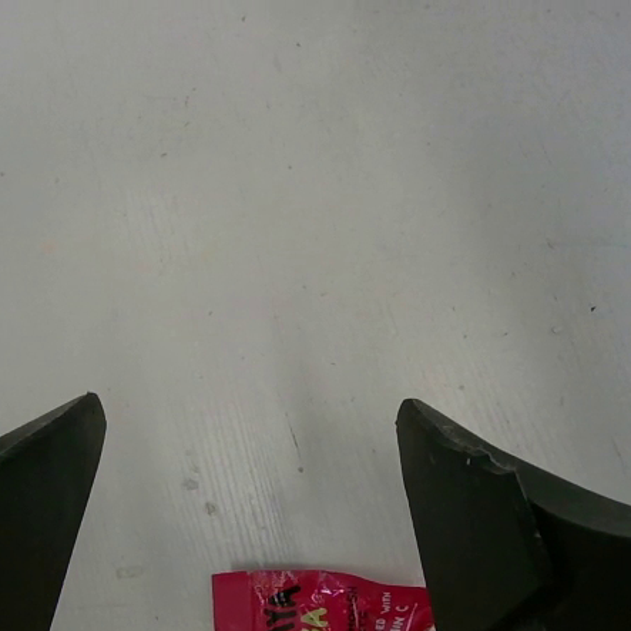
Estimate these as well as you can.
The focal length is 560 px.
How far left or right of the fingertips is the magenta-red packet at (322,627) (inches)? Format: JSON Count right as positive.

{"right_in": 1.1}

